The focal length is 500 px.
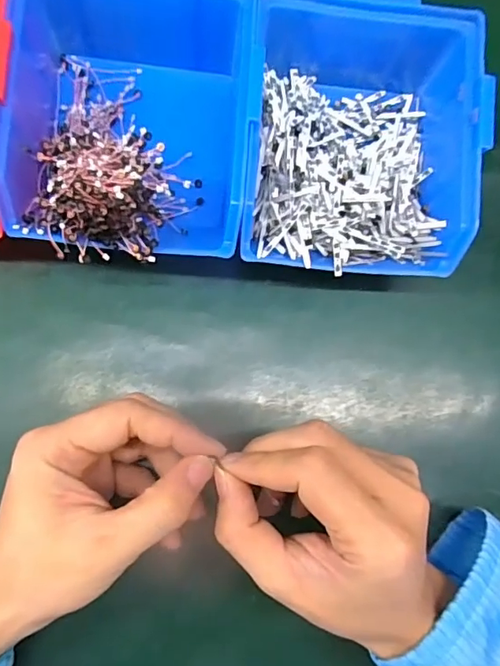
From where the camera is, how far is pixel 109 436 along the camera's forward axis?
221 millimetres

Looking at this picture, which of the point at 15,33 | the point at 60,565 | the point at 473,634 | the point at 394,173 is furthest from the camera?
the point at 394,173

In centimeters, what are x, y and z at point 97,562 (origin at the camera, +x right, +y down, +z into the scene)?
(-6.5, 9.8, 20.1)

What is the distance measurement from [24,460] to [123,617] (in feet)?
0.434

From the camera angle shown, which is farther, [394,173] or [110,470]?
[394,173]

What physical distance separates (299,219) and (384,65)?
12.2 centimetres

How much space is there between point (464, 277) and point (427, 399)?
8.3cm

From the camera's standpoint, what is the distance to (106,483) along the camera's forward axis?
0.261 meters

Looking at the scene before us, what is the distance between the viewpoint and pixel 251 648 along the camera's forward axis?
0.923 feet

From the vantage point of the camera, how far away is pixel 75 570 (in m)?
0.202

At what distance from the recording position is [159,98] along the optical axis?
32.9 cm

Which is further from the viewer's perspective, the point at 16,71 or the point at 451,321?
the point at 451,321

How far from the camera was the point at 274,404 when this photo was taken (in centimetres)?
30.7

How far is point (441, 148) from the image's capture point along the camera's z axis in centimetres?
32.7

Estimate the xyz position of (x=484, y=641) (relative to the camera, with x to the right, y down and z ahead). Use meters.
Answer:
(0.116, 0.153, 0.235)

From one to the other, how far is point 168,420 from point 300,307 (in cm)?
12.9

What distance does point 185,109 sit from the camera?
33.0 cm

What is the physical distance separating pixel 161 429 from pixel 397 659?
0.533 ft

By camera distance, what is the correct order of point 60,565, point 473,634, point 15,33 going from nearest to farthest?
point 60,565 < point 473,634 < point 15,33

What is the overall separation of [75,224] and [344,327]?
0.557 feet

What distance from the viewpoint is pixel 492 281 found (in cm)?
34.1

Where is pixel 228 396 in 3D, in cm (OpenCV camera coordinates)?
(-1.4, 4.0, 30.6)
